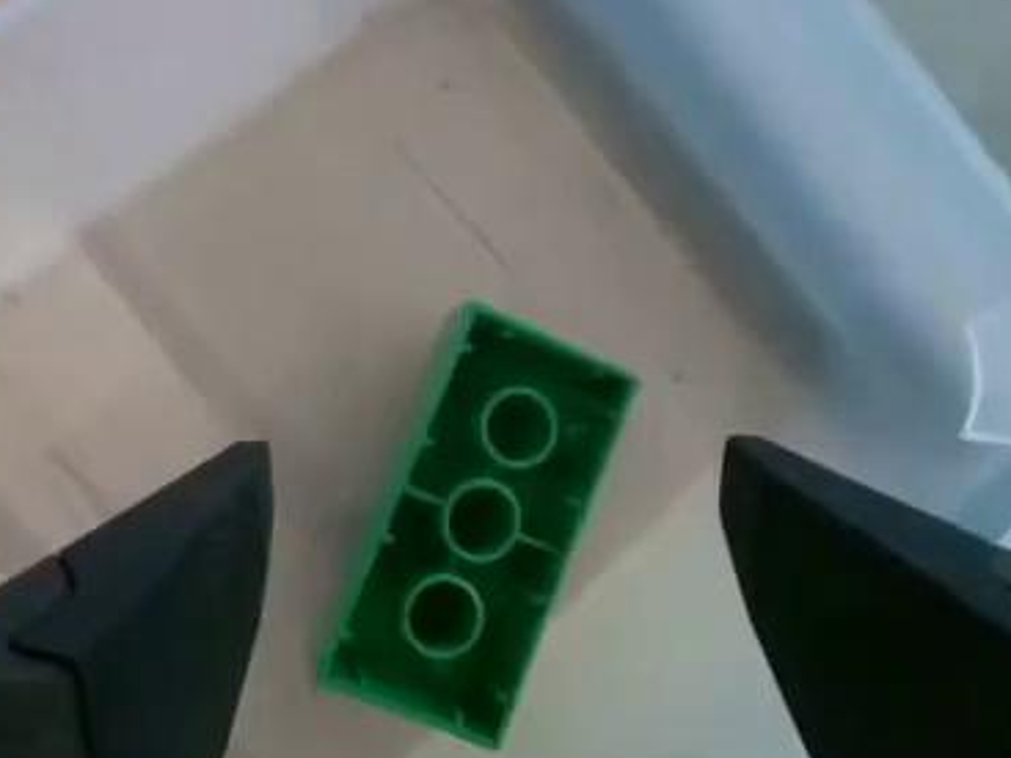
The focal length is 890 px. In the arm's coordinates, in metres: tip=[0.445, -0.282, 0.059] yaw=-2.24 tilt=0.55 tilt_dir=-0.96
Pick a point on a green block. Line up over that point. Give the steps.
Green block: pixel (480, 525)
Where the gripper would land: (444, 471)
Gap right in the picture ≈ 0.006 m
Gap up in the picture ≈ -0.009 m
Picture right, in the arm's axes = (cos(yaw), sin(yaw)) = (cos(-2.24), sin(-2.24)) = (-0.620, -0.784)
Picture up, in the arm's axes = (-sin(yaw), cos(yaw)) = (0.784, -0.620)
Move = gap right · picture right + gap up · picture up = 0.006 · (-0.620, -0.784) + (-0.009) · (0.784, -0.620) = (-0.011, 0.001) m
New position = tip + move = (0.445, -0.282) + (-0.011, 0.001) = (0.434, -0.281) m
Distance to move = √((-0.011)² + 0.001²) = 0.011 m
Lined up before the move (within 0.02 m)? 0.011 < 0.02, so yes
